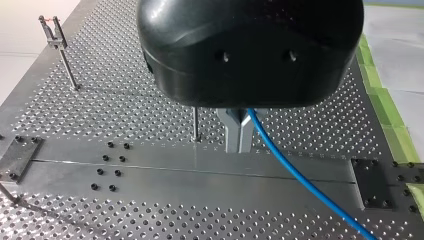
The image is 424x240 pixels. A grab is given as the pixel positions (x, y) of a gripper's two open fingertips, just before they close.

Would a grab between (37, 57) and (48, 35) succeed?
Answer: No

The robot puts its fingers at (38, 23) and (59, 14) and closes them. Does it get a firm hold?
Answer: No

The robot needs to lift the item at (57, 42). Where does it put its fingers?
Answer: [[40, 37], [63, 26]]

